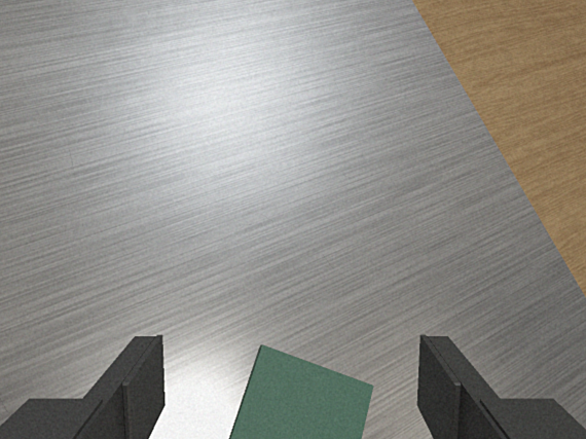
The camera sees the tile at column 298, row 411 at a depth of 24 cm.
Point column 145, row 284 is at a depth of 25 cm.
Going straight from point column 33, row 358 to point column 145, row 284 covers 6 cm.
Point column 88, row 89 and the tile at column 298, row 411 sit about 23 cm from each other.
